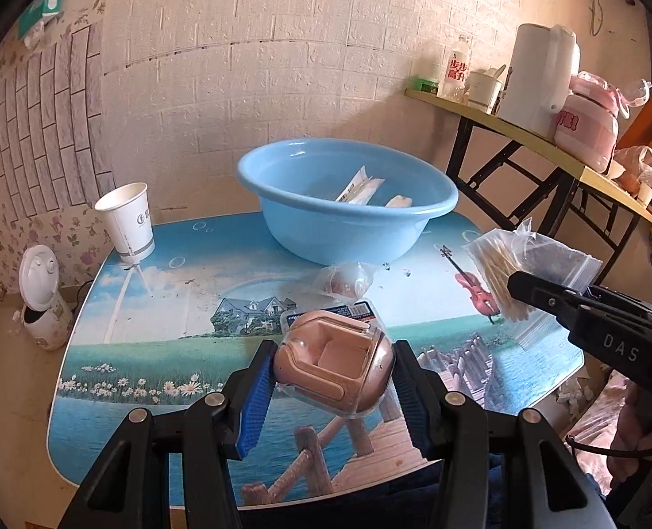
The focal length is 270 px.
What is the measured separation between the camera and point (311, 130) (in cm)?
70.4

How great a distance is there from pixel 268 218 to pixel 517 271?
24.7cm

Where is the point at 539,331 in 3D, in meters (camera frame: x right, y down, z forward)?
(0.157, 0.048, 0.151)

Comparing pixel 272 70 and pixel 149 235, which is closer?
pixel 149 235

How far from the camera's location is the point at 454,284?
29.8cm

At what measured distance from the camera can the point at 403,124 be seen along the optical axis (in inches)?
28.87

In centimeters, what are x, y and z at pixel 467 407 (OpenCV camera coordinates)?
(4.3, 4.3, 6.6)

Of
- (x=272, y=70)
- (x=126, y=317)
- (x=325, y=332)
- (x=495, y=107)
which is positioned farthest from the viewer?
(x=272, y=70)

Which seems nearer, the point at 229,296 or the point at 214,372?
the point at 214,372

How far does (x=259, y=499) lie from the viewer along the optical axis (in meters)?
0.118

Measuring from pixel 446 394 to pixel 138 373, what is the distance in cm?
22.7

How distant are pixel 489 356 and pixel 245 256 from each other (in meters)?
0.283

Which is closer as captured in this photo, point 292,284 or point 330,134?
point 292,284

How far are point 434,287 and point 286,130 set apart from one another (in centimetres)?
61.1

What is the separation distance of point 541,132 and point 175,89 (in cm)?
81.7

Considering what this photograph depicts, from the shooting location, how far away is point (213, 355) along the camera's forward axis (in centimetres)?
20.2

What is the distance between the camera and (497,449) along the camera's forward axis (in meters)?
0.056

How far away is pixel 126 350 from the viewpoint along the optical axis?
191 millimetres

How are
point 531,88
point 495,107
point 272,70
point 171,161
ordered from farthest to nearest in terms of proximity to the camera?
point 171,161
point 272,70
point 495,107
point 531,88

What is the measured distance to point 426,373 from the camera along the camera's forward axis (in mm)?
87

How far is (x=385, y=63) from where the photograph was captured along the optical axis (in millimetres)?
600

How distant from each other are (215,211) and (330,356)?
80.5 centimetres

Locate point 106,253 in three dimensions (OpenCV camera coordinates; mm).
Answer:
(-819, -51, 774)
